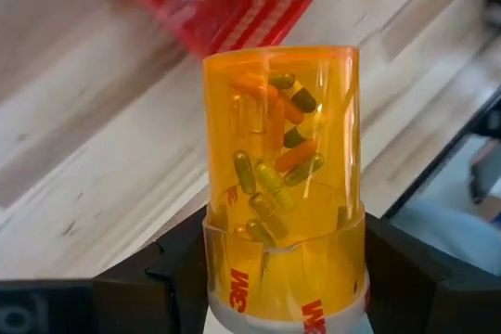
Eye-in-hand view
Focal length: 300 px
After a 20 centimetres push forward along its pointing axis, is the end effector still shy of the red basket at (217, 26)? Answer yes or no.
no
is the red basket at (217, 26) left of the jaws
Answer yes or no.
yes
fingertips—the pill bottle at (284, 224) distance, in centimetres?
roughly 3.9 centimetres
